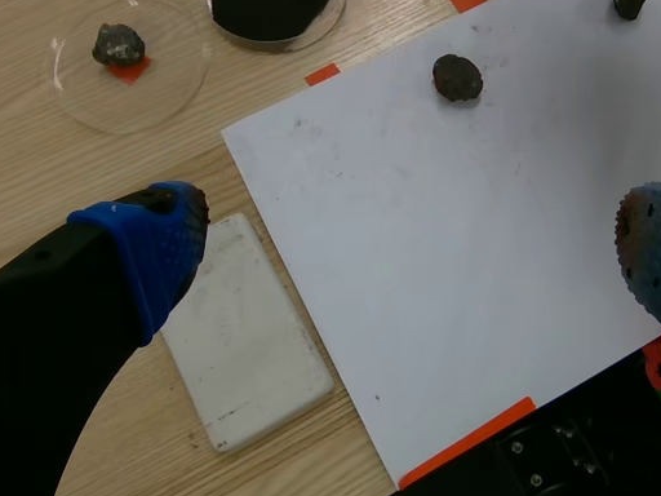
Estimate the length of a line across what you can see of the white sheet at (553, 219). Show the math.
True span ≈ 21.1 cm
Edges: (454, 17), (621, 357)
Apparent span = √((621 − 454)² + (357 − 17)²) = 379 px
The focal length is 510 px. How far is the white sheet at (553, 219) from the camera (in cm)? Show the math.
Depth = focal length × true span ÷ apparent span = 510 × 21.1 ÷ 379 = 28.4 cm
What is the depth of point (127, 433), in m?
0.242
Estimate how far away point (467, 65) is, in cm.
28.2
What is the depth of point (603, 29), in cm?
30.3
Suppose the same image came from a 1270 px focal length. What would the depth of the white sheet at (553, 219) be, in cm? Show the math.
Depth = focal length × true span ÷ apparent span = 1270 × 21.1 ÷ 379 = 70.7 cm
